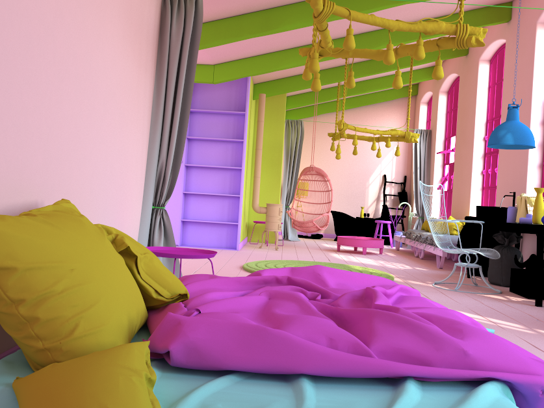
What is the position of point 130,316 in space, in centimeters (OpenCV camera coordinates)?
(-56, 45, 228)

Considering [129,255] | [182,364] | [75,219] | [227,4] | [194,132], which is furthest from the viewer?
[194,132]

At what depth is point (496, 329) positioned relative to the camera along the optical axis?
4524 millimetres

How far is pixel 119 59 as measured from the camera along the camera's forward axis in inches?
160

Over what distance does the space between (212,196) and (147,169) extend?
4897mm

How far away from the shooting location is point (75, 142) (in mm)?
3321

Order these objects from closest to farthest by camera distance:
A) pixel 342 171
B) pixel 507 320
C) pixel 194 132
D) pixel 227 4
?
pixel 507 320
pixel 227 4
pixel 194 132
pixel 342 171

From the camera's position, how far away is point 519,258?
7.30 m

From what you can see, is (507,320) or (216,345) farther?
(507,320)

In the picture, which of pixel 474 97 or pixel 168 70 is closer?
pixel 168 70

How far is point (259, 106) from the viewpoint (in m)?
10.5

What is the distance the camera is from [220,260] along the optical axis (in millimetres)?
8007

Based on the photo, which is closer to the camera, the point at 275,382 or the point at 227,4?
the point at 275,382

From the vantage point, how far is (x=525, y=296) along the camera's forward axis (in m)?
6.43

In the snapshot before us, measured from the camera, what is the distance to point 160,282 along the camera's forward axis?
281cm

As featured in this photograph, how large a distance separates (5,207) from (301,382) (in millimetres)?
1501

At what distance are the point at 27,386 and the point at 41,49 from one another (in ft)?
5.62

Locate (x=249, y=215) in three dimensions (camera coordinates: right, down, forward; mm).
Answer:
(-472, 234, 11902)

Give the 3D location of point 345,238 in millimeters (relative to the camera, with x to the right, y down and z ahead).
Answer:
(1357, 643, 10740)

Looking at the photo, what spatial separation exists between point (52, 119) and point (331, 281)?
1835mm

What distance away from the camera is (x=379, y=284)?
11.9ft

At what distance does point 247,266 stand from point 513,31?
17.6ft

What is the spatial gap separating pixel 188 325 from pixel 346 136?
9.20m
